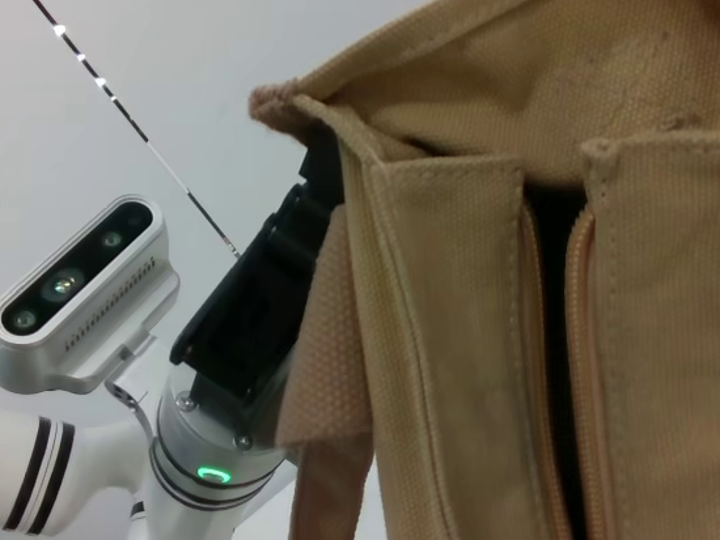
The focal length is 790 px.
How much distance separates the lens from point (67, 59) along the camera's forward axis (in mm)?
713

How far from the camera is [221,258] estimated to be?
757 millimetres

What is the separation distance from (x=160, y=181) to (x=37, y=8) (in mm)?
180

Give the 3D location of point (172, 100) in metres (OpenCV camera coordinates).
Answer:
(-0.173, -0.157, 0.737)

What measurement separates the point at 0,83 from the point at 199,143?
175 mm

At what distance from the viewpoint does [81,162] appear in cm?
72.2

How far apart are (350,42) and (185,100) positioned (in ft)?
0.549

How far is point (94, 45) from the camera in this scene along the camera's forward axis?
71.8 centimetres

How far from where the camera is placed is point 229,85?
2.451 feet

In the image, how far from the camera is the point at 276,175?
30.05 inches

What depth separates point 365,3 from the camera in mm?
769

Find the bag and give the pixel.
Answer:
(462, 284)

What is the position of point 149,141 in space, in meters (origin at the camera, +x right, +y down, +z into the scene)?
(-0.193, -0.118, 0.735)

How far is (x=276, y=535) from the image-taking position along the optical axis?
0.694 m

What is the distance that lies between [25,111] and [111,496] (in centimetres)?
36.1
